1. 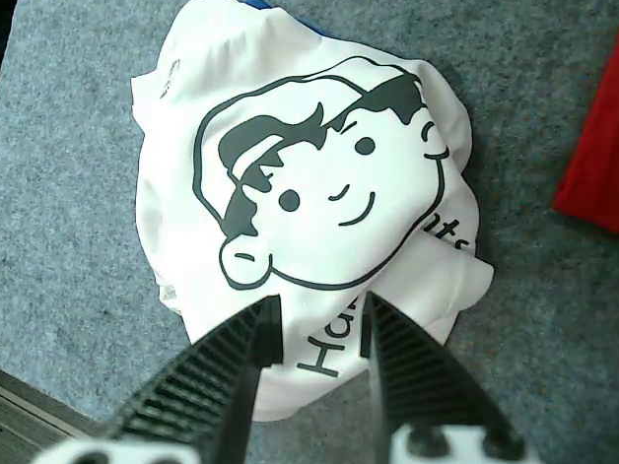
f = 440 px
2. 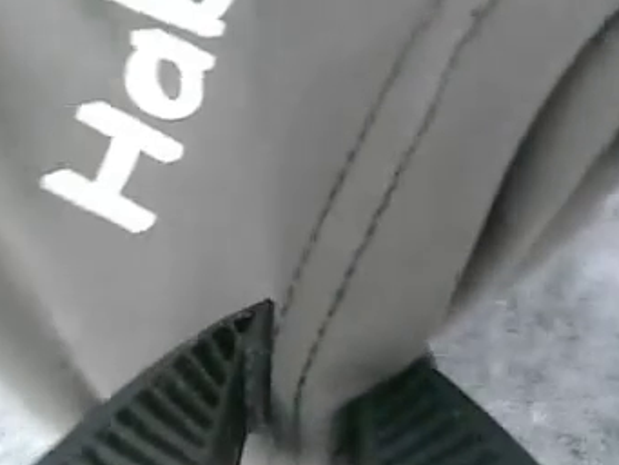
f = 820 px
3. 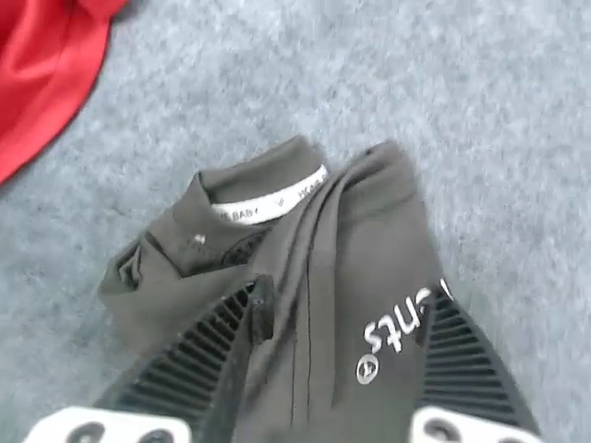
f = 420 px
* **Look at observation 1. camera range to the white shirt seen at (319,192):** 20 cm
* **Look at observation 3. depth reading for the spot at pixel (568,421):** 23 cm
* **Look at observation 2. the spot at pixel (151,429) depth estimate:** 10 cm
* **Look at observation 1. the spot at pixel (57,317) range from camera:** 33 cm
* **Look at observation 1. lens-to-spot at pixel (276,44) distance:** 25 cm
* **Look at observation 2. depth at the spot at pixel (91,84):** 16 cm
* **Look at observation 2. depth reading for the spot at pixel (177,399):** 11 cm
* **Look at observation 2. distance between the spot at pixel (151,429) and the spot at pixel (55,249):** 9 cm
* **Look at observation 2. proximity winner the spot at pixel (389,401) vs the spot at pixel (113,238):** The spot at pixel (389,401)
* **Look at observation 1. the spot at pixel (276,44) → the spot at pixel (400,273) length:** 15 cm
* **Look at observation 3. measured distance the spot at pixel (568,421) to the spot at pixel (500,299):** 8 cm
